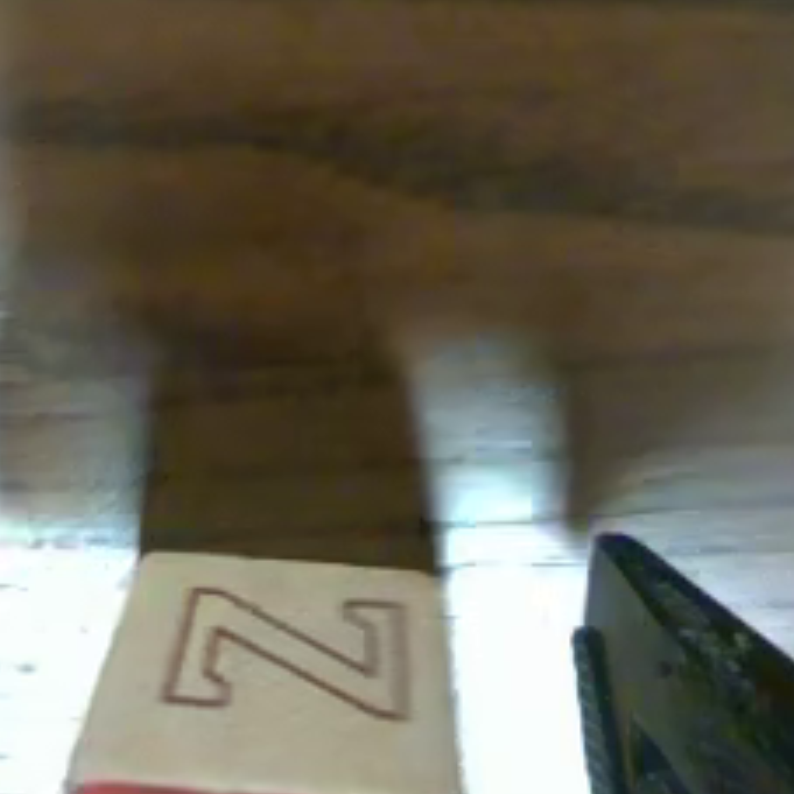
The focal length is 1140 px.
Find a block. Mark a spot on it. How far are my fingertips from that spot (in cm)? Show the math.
Where the fingertips would meet: pixel (238, 660), depth ≈ 9.5 cm
Block: pixel (264, 757), depth ≈ 8.5 cm
Forward = object depth - fingertip depth = 8.5 - 9.5 = -1.0 cm
Right of the fingertips ≈ 0.2 cm
Down from the fingertips ≈ 0.4 cm
Straight-line distance = √(forward² + right² + down²) = √((-1.0)² + 0.2² + 0.4²) = 1.1 cm
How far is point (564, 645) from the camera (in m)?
0.11
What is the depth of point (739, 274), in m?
0.10
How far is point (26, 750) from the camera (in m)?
0.12
